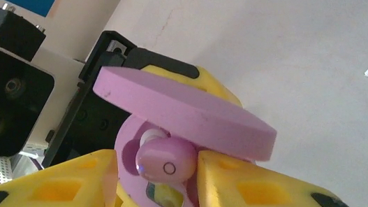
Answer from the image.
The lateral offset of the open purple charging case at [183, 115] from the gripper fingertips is 0.7 centimetres right.
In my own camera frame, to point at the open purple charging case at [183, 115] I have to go up.
